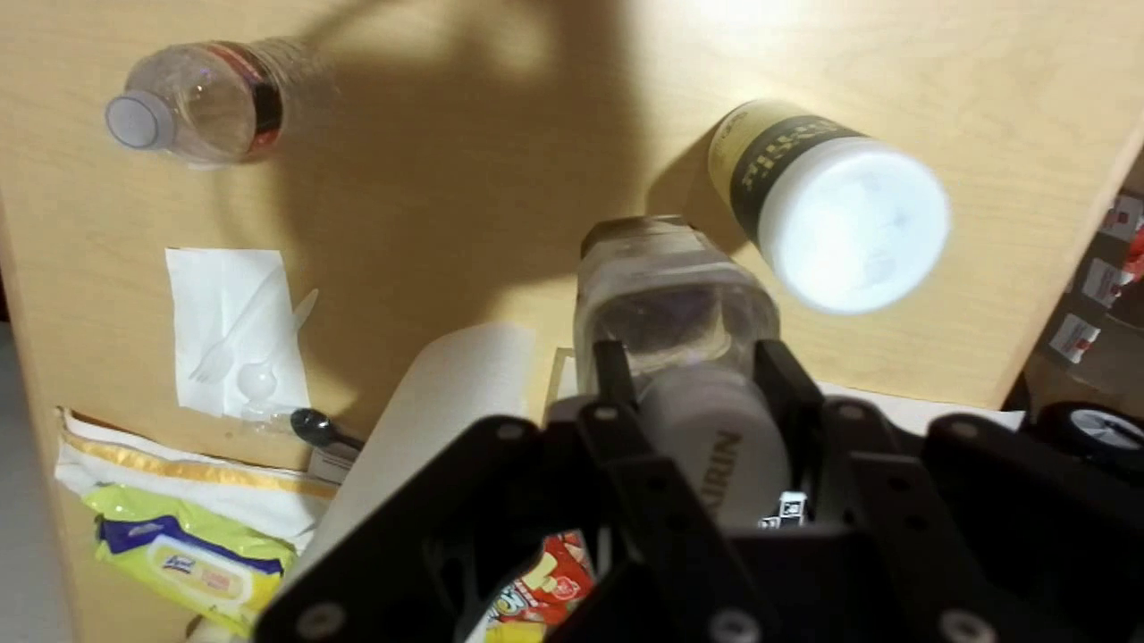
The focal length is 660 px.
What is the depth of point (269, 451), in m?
0.634
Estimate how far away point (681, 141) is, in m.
0.504
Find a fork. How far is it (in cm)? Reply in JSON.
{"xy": [216, 363], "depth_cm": 59.0}
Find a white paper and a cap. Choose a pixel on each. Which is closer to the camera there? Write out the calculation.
White paper: pixel (216, 275), depth ≈ 55.6 cm
Cap: pixel (137, 114), depth ≈ 30.9 cm
Comparison: 30.9 < 55.6
Closer: cap
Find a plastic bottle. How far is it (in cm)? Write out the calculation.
Position in the image: (220, 96)
Edges: (214, 41), (225, 163)
Apparent span = √((225 − 214)² + (163 − 41)²) = 122 px
Actual span ≈ 6.6 cm
Distance = focal length × actual span ÷ apparent span = 660 × 6.6 ÷ 122 = 35.7 cm
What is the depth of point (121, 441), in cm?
61.6
